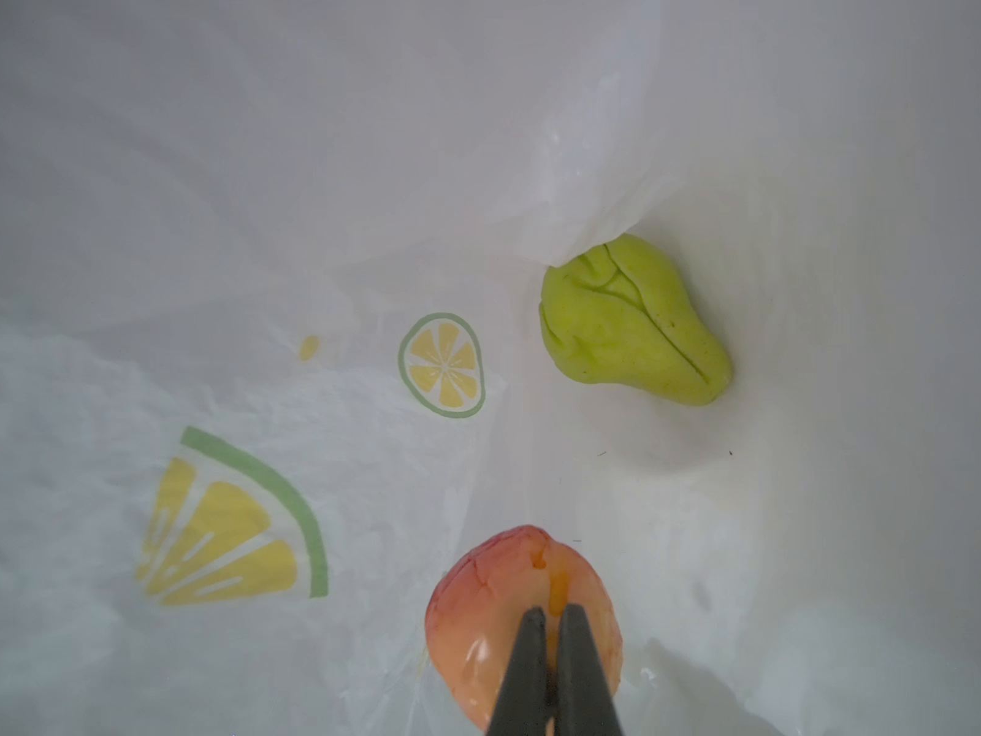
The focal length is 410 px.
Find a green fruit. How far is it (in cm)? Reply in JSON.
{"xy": [623, 330], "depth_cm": 15.4}
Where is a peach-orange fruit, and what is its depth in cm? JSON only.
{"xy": [522, 571], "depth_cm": 9.9}
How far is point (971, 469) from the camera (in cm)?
9.7
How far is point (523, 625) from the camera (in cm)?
8.2
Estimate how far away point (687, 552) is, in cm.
18.3
